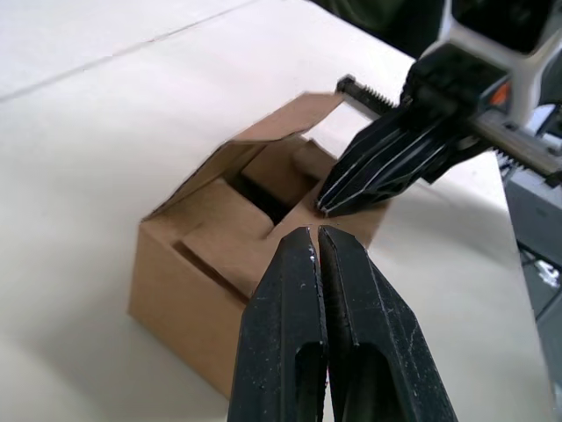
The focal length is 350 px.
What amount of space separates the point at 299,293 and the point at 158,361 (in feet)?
0.330

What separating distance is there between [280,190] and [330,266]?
89mm

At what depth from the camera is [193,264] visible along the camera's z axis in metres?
0.109

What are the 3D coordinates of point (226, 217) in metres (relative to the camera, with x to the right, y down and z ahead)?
(-0.020, 0.003, 0.125)

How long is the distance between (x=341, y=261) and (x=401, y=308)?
1.5 cm

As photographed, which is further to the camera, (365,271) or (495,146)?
(495,146)

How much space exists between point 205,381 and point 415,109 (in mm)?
148

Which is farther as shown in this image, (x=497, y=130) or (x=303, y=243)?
(x=497, y=130)

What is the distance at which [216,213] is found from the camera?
12.6cm

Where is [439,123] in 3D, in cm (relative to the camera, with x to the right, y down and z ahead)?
(7.0, -3.8, 15.2)

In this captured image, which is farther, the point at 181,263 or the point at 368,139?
the point at 368,139

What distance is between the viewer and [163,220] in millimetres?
116

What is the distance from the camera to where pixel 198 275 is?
0.108m

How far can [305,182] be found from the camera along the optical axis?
15.9 centimetres

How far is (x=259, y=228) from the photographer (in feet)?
0.412

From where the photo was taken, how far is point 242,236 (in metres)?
0.121

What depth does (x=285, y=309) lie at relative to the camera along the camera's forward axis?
6.1 cm

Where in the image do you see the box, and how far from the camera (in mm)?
(198,272), 108 mm
